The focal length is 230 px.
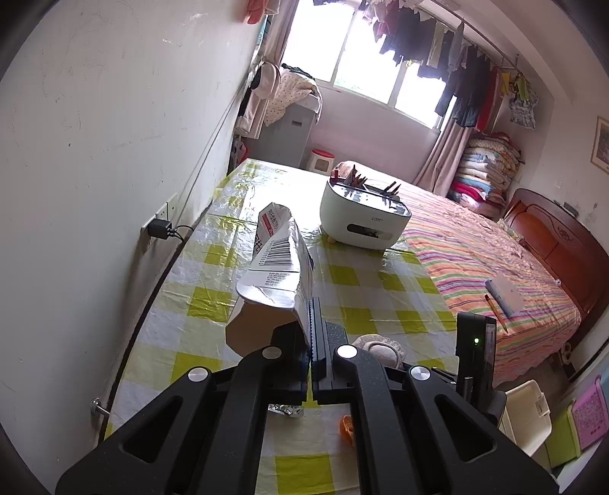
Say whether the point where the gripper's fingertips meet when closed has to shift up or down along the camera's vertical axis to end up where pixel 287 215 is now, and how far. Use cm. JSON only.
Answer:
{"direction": "up", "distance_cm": 5.8}

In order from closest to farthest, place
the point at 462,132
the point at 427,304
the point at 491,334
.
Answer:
the point at 491,334 → the point at 427,304 → the point at 462,132

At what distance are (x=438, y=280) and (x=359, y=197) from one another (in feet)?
1.05

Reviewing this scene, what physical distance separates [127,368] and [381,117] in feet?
9.72

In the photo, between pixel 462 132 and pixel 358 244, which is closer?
pixel 358 244

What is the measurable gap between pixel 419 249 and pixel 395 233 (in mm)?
225

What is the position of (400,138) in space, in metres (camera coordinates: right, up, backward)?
(1.164, 1.366, -2.486)

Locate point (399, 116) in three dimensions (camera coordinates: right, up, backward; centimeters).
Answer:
(112.8, 160.6, -233.7)

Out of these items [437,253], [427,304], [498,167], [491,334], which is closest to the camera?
[491,334]

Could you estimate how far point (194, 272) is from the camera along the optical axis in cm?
33.9

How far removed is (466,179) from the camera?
2266 millimetres

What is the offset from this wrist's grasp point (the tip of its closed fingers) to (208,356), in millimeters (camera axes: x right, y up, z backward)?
(-114, -90, -108)

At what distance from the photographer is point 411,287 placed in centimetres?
47.7

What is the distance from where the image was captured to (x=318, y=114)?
1901 millimetres

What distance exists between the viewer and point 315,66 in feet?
6.47

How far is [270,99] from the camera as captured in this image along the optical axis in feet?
4.33

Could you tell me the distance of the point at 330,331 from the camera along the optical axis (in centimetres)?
9.6

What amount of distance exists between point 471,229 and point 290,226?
4.538 feet

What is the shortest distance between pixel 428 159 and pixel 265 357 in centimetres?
317.8

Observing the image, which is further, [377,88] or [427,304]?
[377,88]

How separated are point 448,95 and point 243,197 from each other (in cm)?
261.8

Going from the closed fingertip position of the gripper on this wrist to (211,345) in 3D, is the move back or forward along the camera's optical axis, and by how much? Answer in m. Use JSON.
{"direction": "forward", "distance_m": 0.122}

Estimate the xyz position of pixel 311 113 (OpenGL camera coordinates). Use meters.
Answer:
(0.053, 1.196, -1.813)

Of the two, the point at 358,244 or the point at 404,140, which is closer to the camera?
the point at 358,244

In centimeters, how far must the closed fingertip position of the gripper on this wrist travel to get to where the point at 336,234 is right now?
39.0

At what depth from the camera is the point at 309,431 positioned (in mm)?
196

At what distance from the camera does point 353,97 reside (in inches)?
86.63
